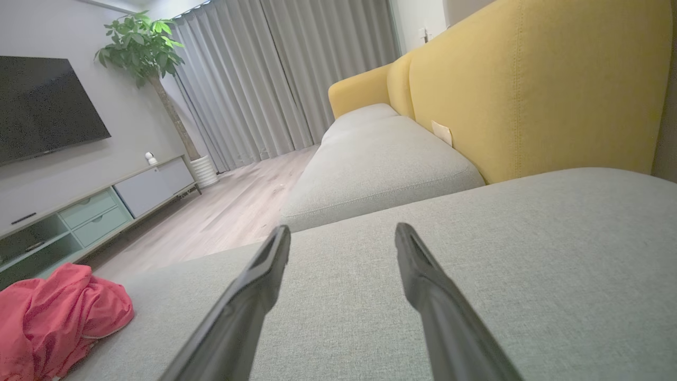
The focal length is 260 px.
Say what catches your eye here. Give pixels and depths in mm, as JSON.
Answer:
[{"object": "yellow backrest", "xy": [529, 79], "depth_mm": 468}, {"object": "small pale tag", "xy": [441, 132], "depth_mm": 968}]

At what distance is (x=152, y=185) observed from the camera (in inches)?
95.63

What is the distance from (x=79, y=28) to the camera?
239.0 cm

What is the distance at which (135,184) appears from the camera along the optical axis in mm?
2259

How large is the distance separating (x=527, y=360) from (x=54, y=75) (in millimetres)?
3337

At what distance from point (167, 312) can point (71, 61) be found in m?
3.300

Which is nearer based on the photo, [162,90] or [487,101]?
[487,101]

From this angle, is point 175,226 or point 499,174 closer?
point 499,174

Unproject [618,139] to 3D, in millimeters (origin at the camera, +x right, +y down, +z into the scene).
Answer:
(551, -141, 486)

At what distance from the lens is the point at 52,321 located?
0.314 meters

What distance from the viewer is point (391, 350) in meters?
0.222

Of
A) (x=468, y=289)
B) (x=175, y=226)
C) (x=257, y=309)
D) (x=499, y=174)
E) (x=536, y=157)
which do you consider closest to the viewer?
(x=257, y=309)

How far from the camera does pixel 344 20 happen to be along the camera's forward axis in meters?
3.216

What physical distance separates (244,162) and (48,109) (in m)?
2.280

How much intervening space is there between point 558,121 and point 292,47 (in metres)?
3.651

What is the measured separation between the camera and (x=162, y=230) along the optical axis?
220.4cm

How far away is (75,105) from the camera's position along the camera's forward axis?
2.146m

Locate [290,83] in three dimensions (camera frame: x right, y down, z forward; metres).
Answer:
(-0.669, -1.762, 3.559)
